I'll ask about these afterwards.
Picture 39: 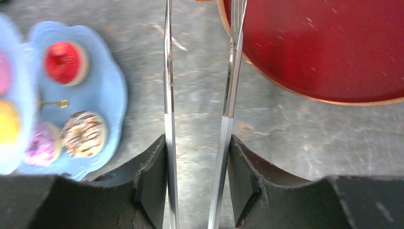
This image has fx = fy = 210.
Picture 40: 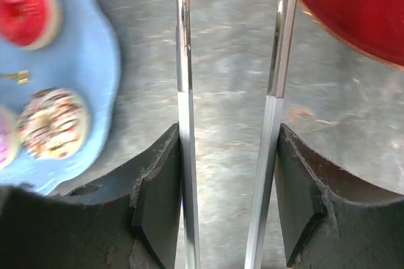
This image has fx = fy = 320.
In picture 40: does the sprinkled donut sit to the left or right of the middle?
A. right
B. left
B
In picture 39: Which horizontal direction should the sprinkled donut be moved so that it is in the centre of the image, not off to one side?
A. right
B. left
A
